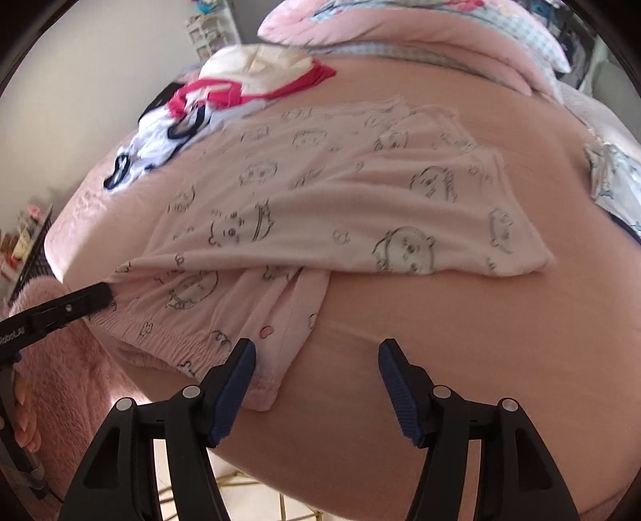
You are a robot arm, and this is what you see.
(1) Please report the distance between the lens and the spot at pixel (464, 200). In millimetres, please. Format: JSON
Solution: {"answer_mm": 158}
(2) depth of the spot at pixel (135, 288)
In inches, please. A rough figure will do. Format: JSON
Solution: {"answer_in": 6}
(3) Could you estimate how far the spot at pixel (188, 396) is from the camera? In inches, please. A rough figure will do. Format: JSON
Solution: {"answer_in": 3}
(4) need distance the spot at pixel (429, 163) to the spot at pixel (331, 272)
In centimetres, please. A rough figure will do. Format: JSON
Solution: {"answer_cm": 13}
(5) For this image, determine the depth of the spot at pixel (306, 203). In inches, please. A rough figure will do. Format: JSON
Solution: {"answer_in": 7}
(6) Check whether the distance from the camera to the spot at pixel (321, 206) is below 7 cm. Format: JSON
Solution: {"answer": false}
